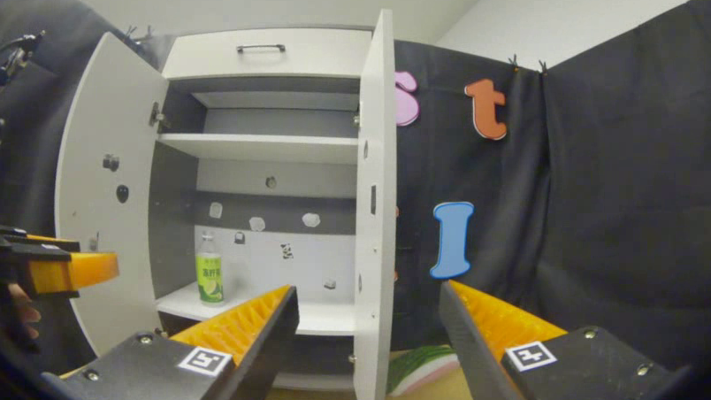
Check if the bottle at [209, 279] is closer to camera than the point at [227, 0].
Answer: Yes
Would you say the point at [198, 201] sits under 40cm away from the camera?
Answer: No
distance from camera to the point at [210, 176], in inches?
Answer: 30.3in
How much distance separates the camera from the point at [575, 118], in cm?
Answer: 83.5cm
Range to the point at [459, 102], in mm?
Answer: 951mm
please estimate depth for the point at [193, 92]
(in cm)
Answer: 60.3cm
